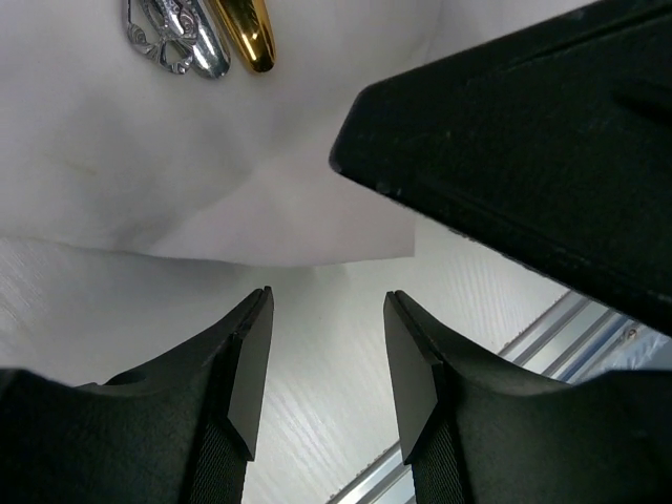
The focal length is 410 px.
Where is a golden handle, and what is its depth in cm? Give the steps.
Position in the image: (246, 20)
Edges: (232, 39), (267, 17)
Size in the image = sqrt((267 - 232)**2 + (39 - 17)**2) = 41 px
Actual size ~ 1.4 cm
Depth = focal length * actual size / size in the image = 410 * 1.4 / 41 = 14.0 cm
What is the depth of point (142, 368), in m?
0.080
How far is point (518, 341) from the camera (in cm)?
25.5
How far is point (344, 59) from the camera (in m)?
0.155
